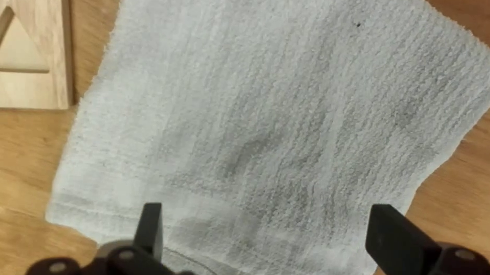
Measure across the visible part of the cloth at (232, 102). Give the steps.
Real span: about 19.8 cm
Opposite edges: (105, 50), (423, 181)
Span in the image = sqrt((423 - 105)^2 + (181 - 50)^2) = 344 px
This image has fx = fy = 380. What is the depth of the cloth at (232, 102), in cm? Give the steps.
Distance = focal length * real span / span in the image = 380 * 19.8 / 344 = 21.9 cm
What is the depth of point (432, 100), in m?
0.21
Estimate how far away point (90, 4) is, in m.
0.20
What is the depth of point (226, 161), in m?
0.22
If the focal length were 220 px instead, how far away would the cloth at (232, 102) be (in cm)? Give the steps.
Distance = focal length * real span / span in the image = 220 * 19.8 / 344 = 12.7 cm
